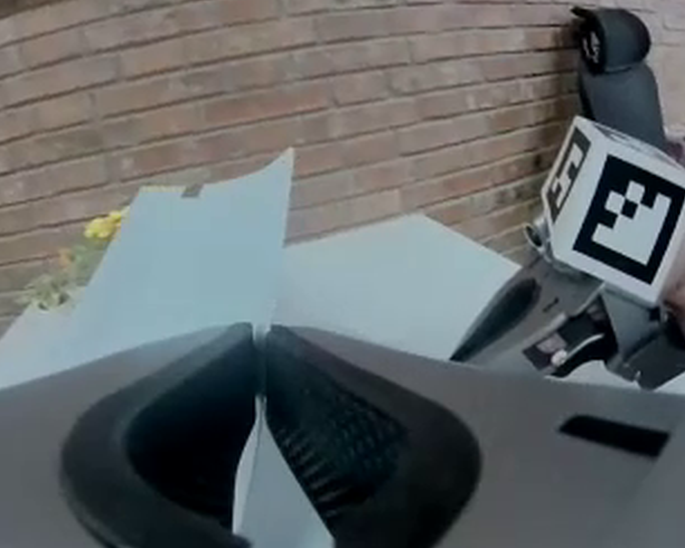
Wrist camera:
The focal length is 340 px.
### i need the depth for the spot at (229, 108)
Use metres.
0.501

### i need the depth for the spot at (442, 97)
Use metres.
0.637

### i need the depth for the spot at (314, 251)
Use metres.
0.633

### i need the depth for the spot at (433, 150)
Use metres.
0.683

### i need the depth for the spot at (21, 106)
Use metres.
0.362

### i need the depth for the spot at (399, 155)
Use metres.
0.659

